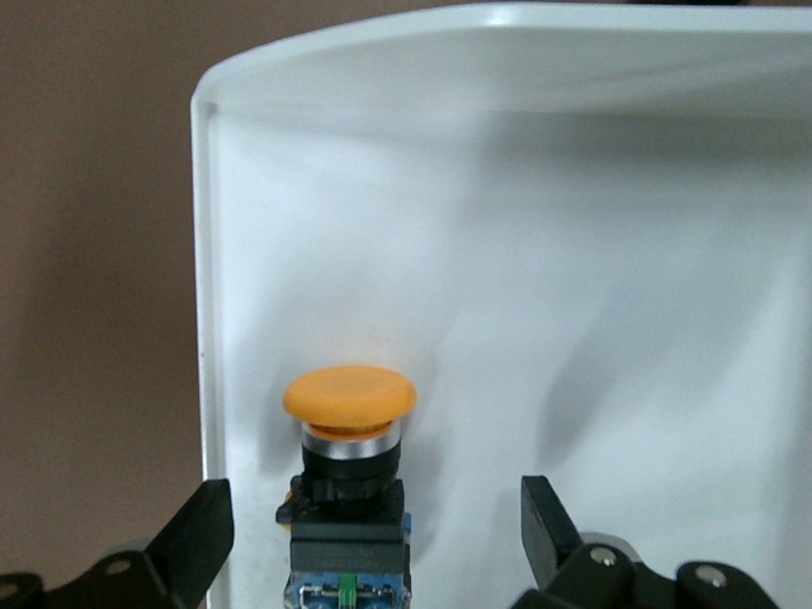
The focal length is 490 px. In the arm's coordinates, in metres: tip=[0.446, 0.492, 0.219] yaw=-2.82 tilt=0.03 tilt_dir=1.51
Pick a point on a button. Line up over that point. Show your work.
Button: at (349, 477)
Where the gripper would land: (377, 480)
Offset right in the picture ≈ -0.010 m
Offset up in the picture ≈ 0.002 m
Picture right, in the arm's axes = (cos(yaw), sin(yaw)) = (cos(-2.82), sin(-2.82)) = (-0.949, -0.316)
Picture up, in the arm's axes = (-sin(yaw), cos(yaw)) = (0.316, -0.949)
Move = offset right × picture right + offset up × picture up = -0.010 × (-0.949, -0.316) + 0.002 × (0.316, -0.949) = (0.010, 0.001) m
New position = tip + move = (0.446, 0.492) + (0.010, 0.001) = (0.456, 0.493) m
Distance to move = √(0.010² + 0.001²) = 0.010 m
Lined up to begin with (within 0.02 m)? 0.010 < 0.02, so yes
